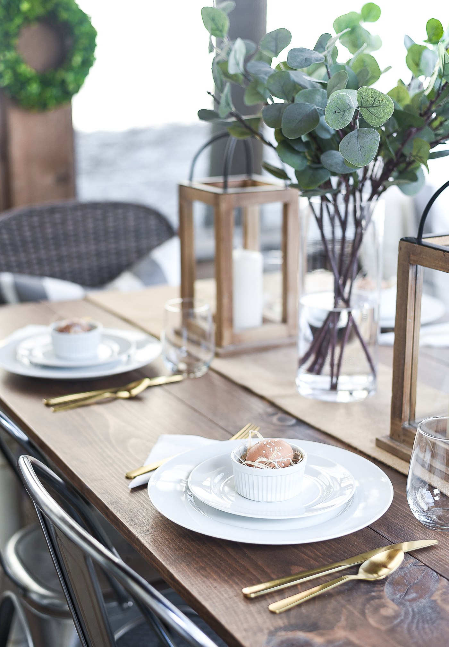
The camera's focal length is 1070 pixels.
1. Tell me the distance from the viewpoint to the glass vase near <339, 299>.
[A] 90 cm [B] 153 cm
[B]
2. Compute the real length of the glass vase near <339, 299>.
[A] 19 cm [B] 29 cm [C] 12 cm
[B]
3. Longest side of the white dinner plate near <268, 529> — how long?
[A] 26 cm [B] 14 cm
[A]
4. Measure the straight-line distance from the gold knife near <329, 568> to the gold fork near <164, 460>.
[A] 30 cm [B] 105 cm [C] 56 cm
[A]
